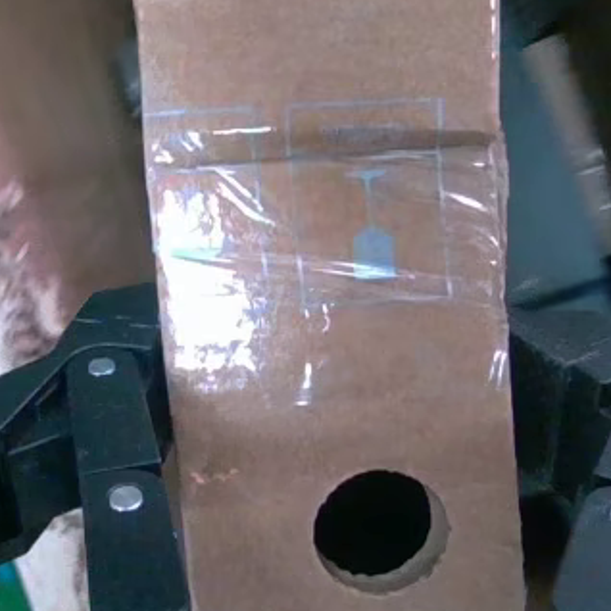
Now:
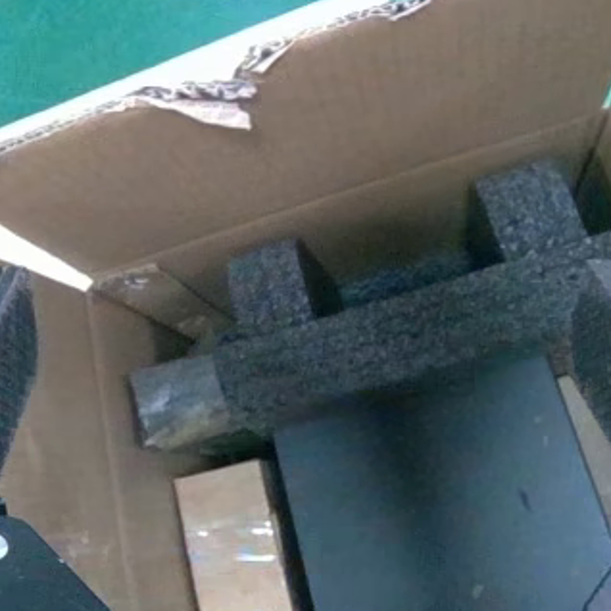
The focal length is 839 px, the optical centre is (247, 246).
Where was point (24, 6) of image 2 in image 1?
out of view
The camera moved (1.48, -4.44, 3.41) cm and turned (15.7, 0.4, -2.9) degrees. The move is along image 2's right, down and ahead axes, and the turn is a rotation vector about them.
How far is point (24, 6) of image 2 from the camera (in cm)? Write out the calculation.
Same point in image 1: out of view, so can't triangulate
Depth ≈ 50.9 cm
